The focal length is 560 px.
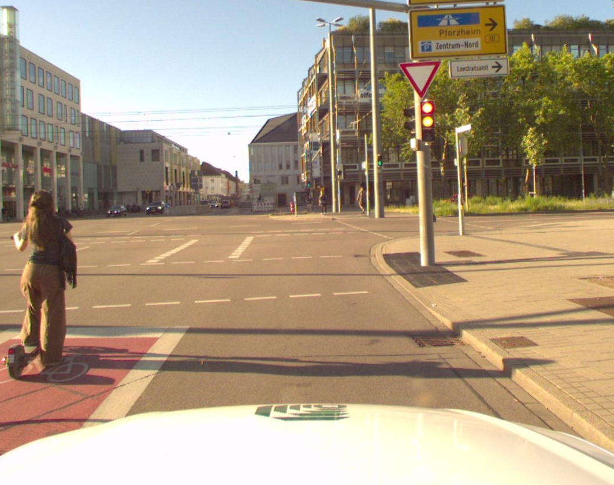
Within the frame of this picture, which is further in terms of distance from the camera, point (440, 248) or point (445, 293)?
point (440, 248)

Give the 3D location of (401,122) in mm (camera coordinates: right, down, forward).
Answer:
(10304, -12789, 59800)

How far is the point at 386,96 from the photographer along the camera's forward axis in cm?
5861

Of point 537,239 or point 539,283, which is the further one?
point 537,239

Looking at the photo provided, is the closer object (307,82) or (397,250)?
(397,250)

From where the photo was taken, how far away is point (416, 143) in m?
62.0

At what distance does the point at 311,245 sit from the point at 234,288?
712cm

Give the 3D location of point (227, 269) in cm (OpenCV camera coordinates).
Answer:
(-158, 52, 1137)

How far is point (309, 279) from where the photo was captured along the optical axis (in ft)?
32.4

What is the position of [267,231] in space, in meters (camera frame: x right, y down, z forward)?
(-1.54, -0.44, 22.39)

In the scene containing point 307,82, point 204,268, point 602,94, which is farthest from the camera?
point 307,82

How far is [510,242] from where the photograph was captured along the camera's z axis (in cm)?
1496

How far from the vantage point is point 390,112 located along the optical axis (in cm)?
5628

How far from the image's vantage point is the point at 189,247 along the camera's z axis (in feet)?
55.3

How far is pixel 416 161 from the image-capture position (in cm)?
6607

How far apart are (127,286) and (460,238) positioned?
36.0 feet

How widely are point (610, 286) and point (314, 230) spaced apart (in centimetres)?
1478

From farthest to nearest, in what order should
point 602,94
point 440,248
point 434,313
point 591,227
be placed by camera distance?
point 602,94 → point 591,227 → point 440,248 → point 434,313

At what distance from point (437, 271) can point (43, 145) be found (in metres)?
73.3

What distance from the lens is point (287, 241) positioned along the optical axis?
1806 cm

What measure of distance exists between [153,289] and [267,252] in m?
5.68

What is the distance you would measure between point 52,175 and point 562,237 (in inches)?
2894

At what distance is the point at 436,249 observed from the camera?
14196 millimetres
